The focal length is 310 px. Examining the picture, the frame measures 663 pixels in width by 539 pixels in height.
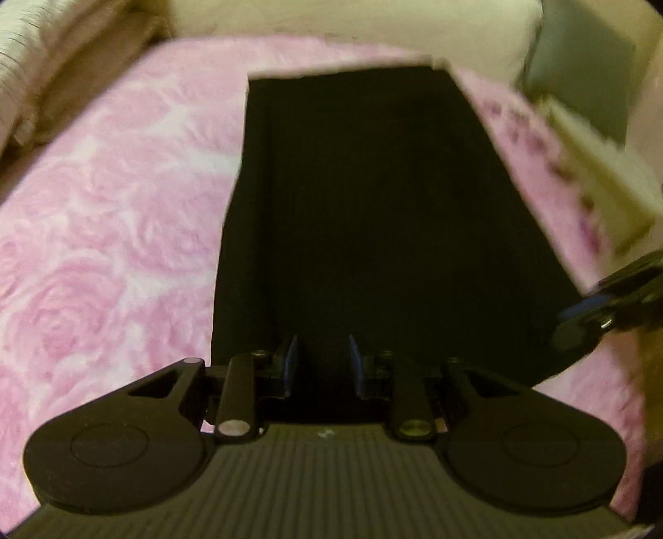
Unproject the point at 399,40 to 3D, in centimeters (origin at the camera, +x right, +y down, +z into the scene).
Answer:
(14.5, -49.3, 50.0)

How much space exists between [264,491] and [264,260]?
155mm

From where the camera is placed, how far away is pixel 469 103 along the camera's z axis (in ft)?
0.823

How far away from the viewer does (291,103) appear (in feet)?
0.812

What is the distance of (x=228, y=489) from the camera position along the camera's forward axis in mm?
43

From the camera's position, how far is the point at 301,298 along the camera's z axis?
0.591ft

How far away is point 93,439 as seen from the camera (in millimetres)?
46

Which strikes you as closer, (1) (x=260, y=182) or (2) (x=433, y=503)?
(2) (x=433, y=503)

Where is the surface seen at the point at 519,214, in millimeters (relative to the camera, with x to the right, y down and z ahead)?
(152, -49, 212)

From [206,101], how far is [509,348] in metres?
0.433

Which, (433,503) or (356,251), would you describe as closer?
(433,503)

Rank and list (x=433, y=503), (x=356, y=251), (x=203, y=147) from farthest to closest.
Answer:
(x=203, y=147) > (x=356, y=251) > (x=433, y=503)

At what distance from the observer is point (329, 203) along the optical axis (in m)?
0.211

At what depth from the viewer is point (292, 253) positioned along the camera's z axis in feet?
0.639

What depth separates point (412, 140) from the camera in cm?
23.5

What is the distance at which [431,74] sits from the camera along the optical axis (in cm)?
26.6

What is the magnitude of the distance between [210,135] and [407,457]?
352mm

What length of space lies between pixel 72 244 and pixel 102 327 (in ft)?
0.348

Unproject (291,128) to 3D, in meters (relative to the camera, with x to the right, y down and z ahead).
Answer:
(-0.032, -0.122, 0.236)

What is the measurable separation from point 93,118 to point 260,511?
21.09 inches

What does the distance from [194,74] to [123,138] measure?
0.591ft

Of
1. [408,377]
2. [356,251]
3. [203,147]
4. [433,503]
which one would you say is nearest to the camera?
[433,503]

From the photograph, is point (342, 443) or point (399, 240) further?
point (399, 240)
